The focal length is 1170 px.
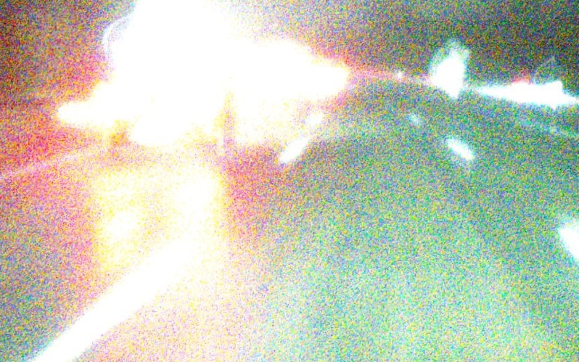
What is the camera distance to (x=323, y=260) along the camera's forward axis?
9741 mm

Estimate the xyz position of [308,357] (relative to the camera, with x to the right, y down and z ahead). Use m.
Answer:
(0.11, 0.91, 6.52)

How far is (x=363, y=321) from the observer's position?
7.41m

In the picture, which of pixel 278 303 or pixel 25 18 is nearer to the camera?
pixel 278 303

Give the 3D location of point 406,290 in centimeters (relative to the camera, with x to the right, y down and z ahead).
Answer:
(82, 74, 830)

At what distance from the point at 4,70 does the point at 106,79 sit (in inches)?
219

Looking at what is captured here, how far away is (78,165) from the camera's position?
1905cm

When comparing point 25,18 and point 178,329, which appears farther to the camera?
point 25,18

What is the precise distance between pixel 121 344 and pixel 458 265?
357 centimetres

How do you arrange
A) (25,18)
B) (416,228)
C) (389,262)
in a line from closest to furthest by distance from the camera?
(389,262), (416,228), (25,18)

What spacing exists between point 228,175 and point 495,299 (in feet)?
36.3

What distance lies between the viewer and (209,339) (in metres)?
6.92

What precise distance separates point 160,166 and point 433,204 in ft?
20.2

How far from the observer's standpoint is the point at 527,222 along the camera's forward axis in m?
12.1

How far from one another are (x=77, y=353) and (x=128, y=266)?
109 inches

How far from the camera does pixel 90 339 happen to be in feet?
23.3

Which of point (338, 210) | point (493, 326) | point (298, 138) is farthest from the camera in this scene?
point (298, 138)

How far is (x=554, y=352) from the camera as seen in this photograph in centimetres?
646

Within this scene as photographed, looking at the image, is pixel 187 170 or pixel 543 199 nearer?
pixel 543 199

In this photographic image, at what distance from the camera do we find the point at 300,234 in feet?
37.1

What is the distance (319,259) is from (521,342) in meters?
3.39

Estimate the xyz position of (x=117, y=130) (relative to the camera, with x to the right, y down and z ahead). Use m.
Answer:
(-2.66, -0.76, 18.91)

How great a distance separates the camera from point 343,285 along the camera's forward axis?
880 cm
